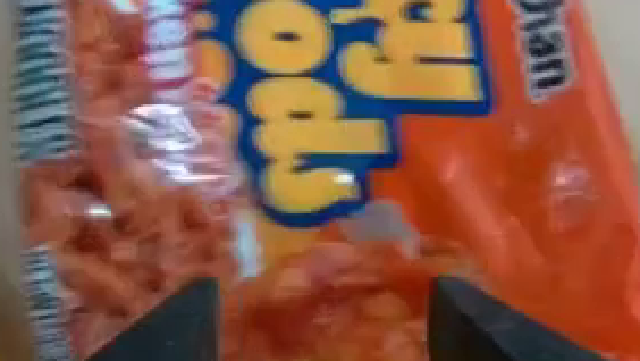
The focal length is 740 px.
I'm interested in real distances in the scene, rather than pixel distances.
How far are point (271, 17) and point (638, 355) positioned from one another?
0.082 metres

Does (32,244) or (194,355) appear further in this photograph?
(32,244)

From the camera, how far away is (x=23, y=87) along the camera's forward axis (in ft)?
0.422

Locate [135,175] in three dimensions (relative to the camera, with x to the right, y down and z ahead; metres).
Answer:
(-0.032, -0.001, 0.124)

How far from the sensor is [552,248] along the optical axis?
12.2 cm

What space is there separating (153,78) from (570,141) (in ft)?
0.231

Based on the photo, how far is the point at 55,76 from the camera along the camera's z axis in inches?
5.02

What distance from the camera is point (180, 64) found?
4.94 inches

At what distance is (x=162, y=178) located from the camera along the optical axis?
4.87 inches

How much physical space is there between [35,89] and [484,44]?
78 millimetres

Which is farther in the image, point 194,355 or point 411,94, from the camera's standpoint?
point 411,94

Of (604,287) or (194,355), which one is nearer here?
(194,355)

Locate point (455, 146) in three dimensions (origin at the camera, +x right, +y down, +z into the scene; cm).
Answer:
(2.2, -0.5, 12.2)

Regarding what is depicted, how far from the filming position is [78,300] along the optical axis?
0.411 ft

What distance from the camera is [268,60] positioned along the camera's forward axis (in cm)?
12.5

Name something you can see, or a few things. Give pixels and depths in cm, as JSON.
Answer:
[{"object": "orange Maruchan noodle packet", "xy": [391, 57], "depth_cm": 12.4}]

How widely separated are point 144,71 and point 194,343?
0.191 feet

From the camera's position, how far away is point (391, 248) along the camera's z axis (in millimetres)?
122
